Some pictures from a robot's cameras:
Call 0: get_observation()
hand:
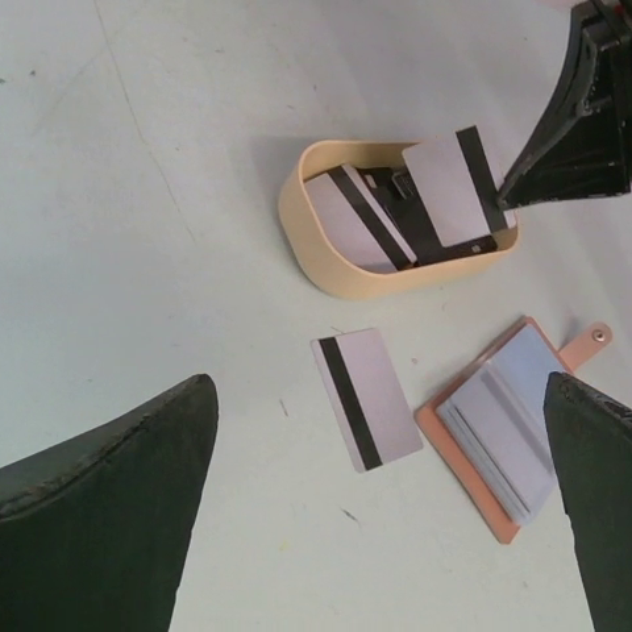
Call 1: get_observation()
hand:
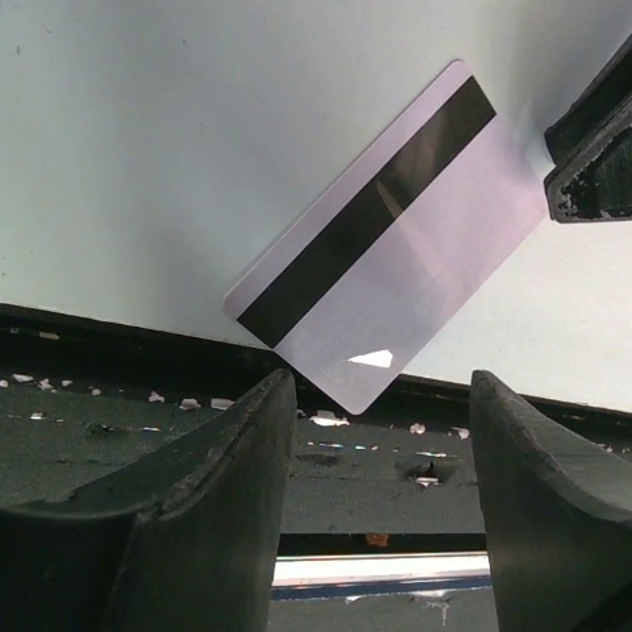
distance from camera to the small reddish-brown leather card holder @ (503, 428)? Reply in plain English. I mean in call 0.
In camera coordinates, the small reddish-brown leather card holder @ (503, 428) has a depth of 0.388 meters.
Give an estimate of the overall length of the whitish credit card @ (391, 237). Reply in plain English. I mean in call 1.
Based on the photo, the length of the whitish credit card @ (391, 237) is estimated at 0.087 meters.
